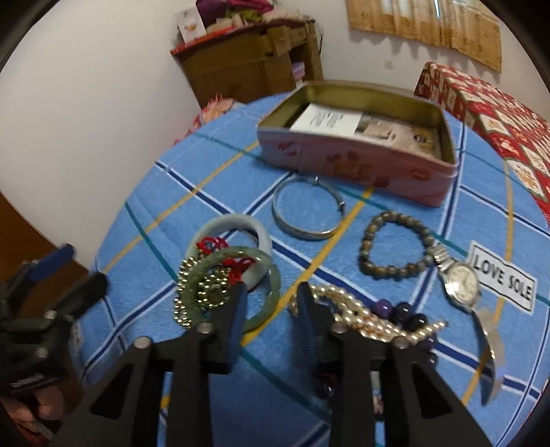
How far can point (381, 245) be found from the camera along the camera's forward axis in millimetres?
144

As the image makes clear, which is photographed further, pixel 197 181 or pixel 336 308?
pixel 197 181

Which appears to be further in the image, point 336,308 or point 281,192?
point 281,192

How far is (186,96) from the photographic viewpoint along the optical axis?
1094 mm

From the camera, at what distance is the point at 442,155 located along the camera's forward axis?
6.61 inches

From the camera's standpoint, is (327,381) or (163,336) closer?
(327,381)

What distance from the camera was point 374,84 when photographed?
149.1 cm

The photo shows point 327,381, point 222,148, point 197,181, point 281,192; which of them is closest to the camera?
point 327,381

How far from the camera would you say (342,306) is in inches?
4.52

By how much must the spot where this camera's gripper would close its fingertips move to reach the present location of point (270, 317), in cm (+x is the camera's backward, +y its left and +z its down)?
(-0.6, 0.0, 2.0)

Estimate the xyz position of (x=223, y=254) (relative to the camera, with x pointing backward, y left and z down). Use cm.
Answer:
(-14.0, 3.0, 1.4)

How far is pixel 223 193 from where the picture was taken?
0.217 metres

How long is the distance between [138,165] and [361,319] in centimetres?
125.9

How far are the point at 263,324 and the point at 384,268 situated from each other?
90mm

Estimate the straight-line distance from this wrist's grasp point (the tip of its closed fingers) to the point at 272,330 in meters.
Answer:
0.027

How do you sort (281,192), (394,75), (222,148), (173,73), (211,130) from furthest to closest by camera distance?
1. (394,75)
2. (173,73)
3. (211,130)
4. (222,148)
5. (281,192)

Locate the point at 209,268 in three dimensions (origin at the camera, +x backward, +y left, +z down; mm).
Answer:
(-140, 41, 23)

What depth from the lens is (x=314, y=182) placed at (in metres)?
0.196

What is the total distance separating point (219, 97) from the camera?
3.372ft

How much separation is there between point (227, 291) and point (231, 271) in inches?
0.55

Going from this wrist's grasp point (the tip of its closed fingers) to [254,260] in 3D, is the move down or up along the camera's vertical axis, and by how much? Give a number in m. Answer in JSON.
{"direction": "up", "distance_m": 0.019}

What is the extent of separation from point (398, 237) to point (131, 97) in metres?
1.291

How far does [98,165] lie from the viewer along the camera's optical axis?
30.17 inches

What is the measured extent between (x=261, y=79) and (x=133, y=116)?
0.732m

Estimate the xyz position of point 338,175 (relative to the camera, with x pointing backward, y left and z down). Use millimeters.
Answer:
(-189, -67, -56)

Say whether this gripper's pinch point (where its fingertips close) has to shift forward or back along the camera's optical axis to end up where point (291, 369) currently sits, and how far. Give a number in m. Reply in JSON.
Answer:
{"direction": "back", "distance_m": 0.018}

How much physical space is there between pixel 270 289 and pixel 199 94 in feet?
4.798
